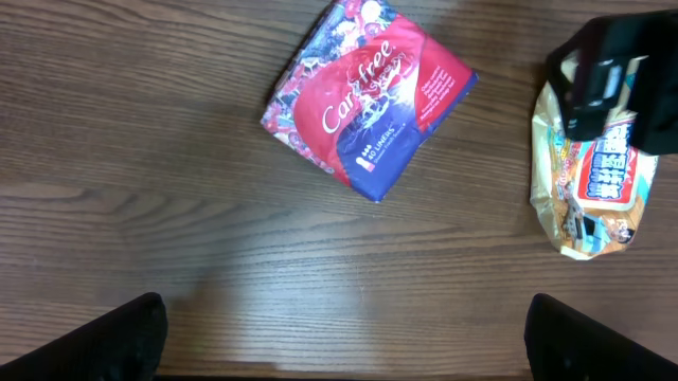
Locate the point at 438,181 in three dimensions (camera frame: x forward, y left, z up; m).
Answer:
(0.347, -0.098, 0.010)

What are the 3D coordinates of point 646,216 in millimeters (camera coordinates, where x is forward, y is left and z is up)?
(393, -354, -29)

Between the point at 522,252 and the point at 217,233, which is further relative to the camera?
the point at 522,252

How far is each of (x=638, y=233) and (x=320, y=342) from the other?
391mm

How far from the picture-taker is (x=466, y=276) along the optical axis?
0.385 m

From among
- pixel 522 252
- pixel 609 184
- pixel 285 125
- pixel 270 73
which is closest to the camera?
pixel 285 125

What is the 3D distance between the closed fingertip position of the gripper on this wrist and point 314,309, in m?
0.294

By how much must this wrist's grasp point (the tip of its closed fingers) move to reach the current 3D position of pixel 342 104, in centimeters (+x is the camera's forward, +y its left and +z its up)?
(16.2, -0.3, 9.9)

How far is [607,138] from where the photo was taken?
30.7cm

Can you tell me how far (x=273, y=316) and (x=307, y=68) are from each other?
0.257 m

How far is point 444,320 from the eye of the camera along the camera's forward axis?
1.310 feet

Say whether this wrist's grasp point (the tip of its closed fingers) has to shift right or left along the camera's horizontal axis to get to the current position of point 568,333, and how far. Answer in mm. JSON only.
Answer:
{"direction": "right", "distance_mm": 49}

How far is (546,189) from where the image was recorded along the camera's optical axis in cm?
34.0

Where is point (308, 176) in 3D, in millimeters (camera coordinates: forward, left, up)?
(328, 30, 15)

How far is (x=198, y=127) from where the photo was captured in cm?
30.3

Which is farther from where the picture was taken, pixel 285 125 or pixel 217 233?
pixel 217 233

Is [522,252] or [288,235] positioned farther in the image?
[522,252]

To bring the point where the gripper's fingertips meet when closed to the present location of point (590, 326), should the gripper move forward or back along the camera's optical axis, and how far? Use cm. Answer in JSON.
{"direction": "back", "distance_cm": 2.5}

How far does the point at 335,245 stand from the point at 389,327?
12.4 cm

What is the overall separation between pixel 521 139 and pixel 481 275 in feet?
0.511

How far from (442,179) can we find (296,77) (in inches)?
7.03

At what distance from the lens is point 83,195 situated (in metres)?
0.308

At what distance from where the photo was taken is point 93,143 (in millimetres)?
296

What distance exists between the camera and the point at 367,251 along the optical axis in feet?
1.179

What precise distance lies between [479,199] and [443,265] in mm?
81

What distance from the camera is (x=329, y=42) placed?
0.250 metres

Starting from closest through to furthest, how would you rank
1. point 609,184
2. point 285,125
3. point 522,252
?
point 285,125
point 609,184
point 522,252
